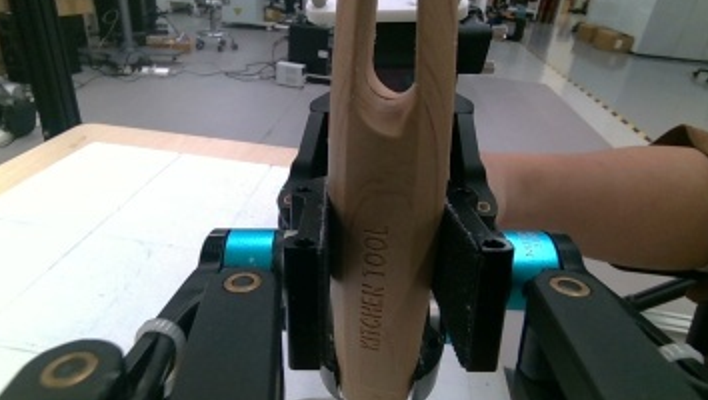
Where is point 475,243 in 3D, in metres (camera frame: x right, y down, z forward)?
(0.022, 0.008, 0.080)

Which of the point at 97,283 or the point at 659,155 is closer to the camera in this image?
the point at 659,155

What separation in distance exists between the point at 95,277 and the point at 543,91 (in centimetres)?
371.3

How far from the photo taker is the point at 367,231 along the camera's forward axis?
93 mm

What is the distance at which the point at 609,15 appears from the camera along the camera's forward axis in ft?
15.265

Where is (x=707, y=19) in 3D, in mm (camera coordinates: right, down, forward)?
(3334, -1714, 4178)

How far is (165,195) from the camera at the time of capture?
481 mm

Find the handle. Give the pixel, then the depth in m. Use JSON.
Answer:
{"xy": [385, 185], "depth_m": 0.088}

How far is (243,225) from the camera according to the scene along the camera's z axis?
0.447m

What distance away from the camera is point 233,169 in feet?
1.817

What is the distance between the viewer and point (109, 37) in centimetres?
337.8

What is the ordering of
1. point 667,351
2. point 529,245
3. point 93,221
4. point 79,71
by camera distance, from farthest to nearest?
point 79,71, point 93,221, point 529,245, point 667,351

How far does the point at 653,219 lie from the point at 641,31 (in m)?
5.051

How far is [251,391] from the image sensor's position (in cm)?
4.9

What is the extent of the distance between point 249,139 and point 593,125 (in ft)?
7.135

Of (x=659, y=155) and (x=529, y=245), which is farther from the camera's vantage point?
(x=659, y=155)

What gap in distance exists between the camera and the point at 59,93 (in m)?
1.201

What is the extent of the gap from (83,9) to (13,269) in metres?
3.519
